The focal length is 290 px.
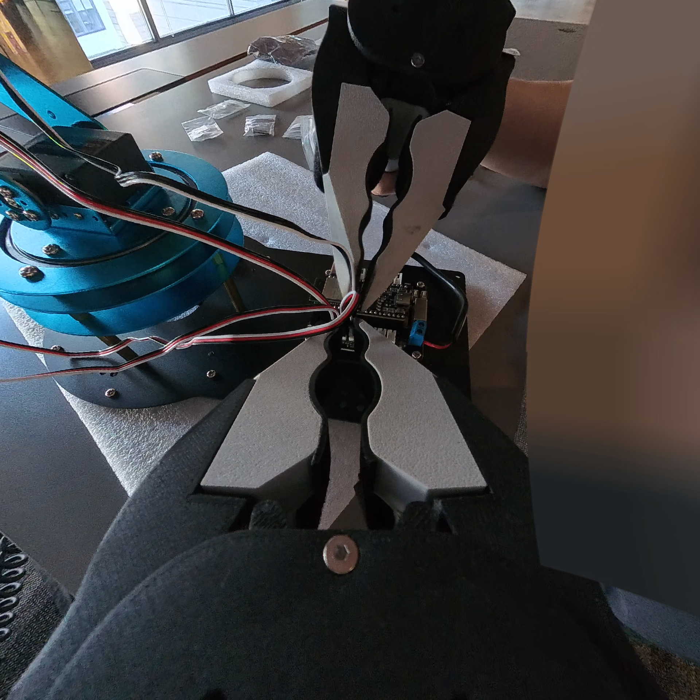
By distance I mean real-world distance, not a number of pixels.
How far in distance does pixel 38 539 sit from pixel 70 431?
0.052 meters

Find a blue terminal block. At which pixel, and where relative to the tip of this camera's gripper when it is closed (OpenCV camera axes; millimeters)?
[416, 335], offset (37, 6, 8)

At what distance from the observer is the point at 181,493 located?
0.064 metres

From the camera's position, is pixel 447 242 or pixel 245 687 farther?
pixel 447 242

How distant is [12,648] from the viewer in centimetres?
84.5

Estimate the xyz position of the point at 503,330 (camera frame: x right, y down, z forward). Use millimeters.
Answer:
(108, -14, 207)

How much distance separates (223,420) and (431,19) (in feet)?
0.614

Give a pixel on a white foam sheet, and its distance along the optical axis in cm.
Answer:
(272,189), 29.8 cm

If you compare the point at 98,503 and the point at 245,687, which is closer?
the point at 245,687

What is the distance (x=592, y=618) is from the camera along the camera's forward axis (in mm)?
46

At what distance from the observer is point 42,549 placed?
13.7 centimetres

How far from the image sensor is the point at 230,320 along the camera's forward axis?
14.2 cm

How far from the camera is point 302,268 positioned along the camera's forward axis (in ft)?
0.746

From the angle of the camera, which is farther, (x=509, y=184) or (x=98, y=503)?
(x=509, y=184)

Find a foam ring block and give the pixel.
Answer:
[261, 81]

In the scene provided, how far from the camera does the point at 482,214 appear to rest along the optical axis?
282 millimetres

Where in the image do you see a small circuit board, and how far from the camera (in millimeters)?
(397, 303), 165 millimeters

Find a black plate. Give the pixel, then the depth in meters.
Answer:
(440, 312), 0.199 meters

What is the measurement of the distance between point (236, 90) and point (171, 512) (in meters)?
0.565

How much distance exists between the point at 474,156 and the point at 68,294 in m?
0.191

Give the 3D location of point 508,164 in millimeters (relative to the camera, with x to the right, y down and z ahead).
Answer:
(140, -163, 259)

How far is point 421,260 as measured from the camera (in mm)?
224
